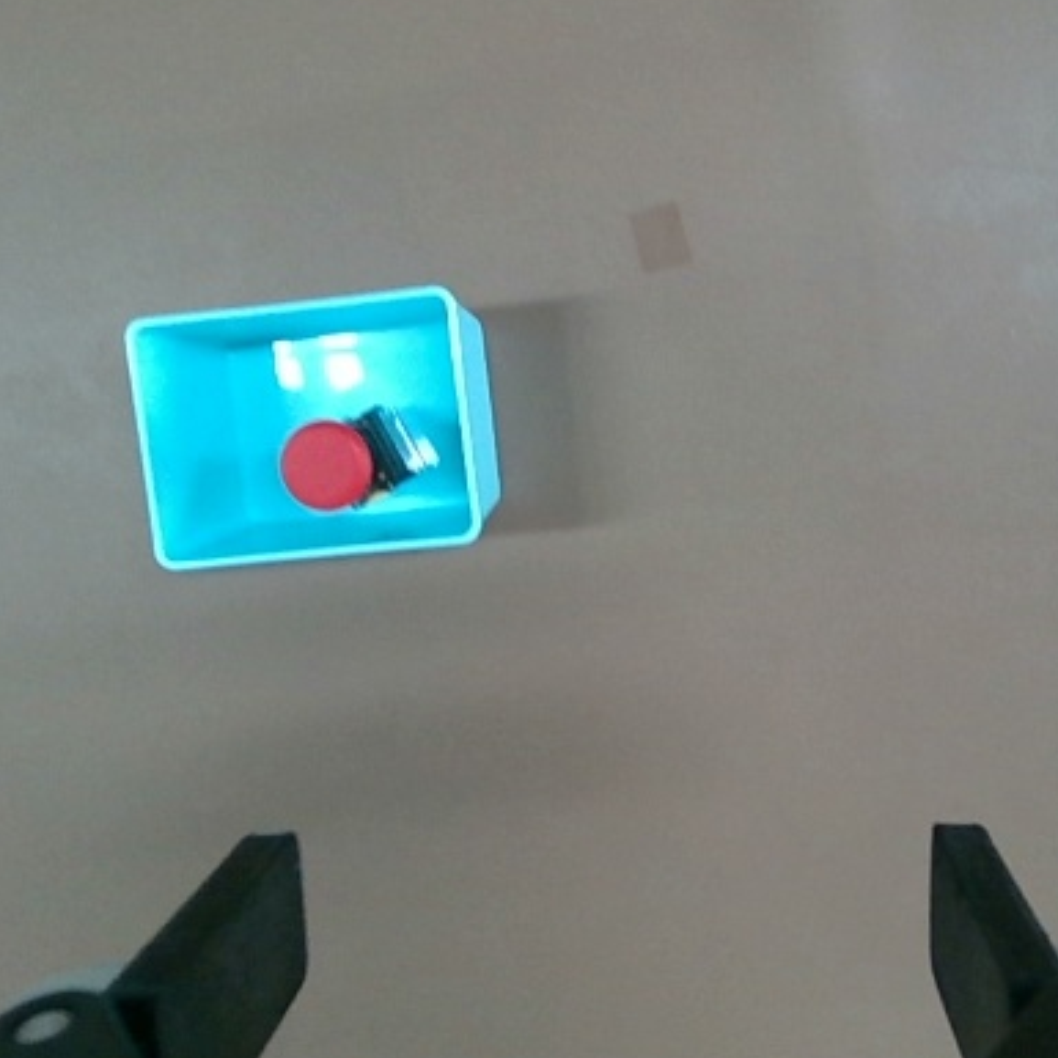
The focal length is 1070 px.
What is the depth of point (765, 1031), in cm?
53.7
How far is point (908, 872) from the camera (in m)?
0.53
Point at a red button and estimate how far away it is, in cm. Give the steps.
Pixel: (325, 465)
Edge pixels: (281, 465), (372, 465)
Size in pixels = 372 − 281 = 91 px
Physical size ≈ 3.8 cm
Depth = focal length × physical size / size in pixels = 1070 × 3.8 / 91 = 44.7 cm
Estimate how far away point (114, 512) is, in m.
0.53
